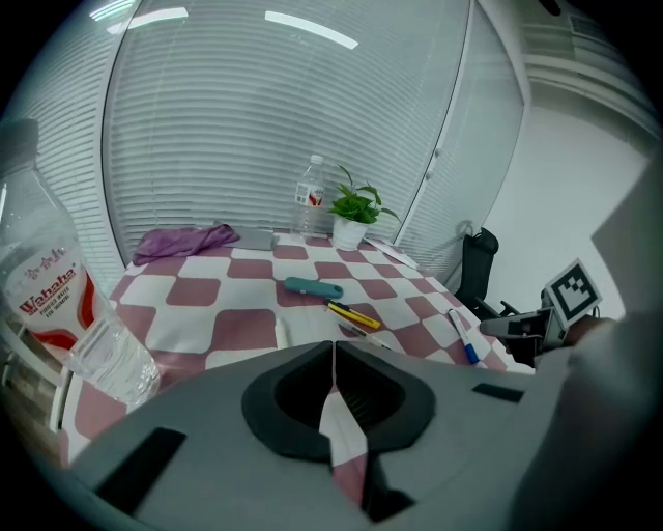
Question: Which is closer to the camera if you compare point x=199, y=250 and point x=406, y=225? Tell me briefly.
Answer: point x=199, y=250

Question: Compare the depth of point x=447, y=163 and point x=296, y=274. Which is farther? Answer in a sentence.
Answer: That's point x=447, y=163.

Question: For point x=352, y=188 and point x=405, y=314, how much farther from the camera is the first (cm)? Answer in a sentence.
Answer: My estimate is 21.3 centimetres.

Question: Quick one: depth of point x=221, y=319 (cm)? Answer in a sentence.
Answer: It's about 18.2 centimetres away.

